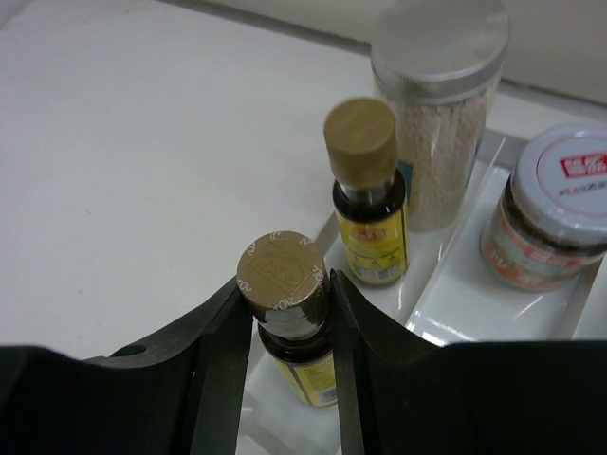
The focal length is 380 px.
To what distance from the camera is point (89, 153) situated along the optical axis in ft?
1.302

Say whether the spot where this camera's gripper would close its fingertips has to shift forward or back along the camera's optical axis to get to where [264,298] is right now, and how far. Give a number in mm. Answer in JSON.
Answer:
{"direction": "back", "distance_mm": 34}

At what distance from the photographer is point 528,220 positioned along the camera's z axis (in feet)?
0.594

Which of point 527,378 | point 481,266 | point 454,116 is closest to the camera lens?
point 527,378

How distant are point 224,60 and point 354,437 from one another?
1.378ft

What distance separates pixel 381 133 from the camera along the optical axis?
143mm

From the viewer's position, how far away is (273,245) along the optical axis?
12.4cm

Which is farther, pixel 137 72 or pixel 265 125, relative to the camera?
pixel 137 72

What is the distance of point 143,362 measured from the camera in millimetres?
62

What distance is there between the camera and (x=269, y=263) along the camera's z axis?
121 mm

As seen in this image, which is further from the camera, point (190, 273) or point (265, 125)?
point (265, 125)

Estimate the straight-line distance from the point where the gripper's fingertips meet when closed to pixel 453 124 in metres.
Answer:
0.104

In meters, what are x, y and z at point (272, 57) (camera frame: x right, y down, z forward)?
(-0.035, -0.185, 0.398)

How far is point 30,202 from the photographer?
385 millimetres

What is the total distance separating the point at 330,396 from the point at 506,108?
26.9 centimetres

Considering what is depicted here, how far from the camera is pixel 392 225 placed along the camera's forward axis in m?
0.190

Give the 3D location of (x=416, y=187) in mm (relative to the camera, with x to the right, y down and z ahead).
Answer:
(66, -26, 222)

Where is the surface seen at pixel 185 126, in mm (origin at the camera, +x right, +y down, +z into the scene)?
(-123, -106, 383)

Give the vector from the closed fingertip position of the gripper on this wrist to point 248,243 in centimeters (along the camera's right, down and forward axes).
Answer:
(-4.2, -0.9, 16.0)

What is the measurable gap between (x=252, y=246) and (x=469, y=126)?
12.4 centimetres

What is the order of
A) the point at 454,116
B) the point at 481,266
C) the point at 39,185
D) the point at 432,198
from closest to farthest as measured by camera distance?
the point at 454,116 < the point at 432,198 < the point at 481,266 < the point at 39,185

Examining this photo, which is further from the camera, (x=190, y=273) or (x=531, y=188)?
(x=190, y=273)

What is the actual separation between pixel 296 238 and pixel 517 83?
0.314 m

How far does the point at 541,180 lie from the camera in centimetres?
17.6

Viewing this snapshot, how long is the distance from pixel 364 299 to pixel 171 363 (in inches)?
2.44

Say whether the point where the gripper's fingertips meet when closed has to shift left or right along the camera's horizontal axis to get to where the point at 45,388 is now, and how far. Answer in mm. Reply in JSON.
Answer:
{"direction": "left", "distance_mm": 20}
